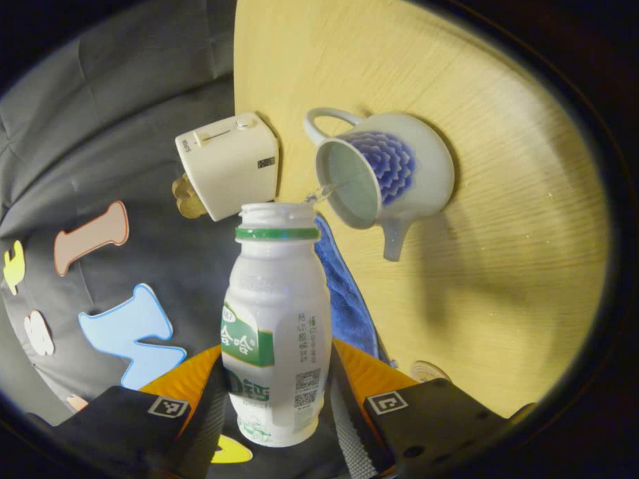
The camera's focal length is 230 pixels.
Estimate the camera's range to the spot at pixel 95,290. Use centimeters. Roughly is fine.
Approximately 33 centimeters.
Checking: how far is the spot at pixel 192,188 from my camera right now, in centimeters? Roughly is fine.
Approximately 39 centimeters.
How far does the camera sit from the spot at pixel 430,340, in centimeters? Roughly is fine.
Approximately 25 centimeters.
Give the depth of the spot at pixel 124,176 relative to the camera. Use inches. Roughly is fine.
Approximately 17 inches.
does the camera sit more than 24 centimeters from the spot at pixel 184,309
Yes.
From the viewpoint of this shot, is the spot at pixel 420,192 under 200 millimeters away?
Yes.
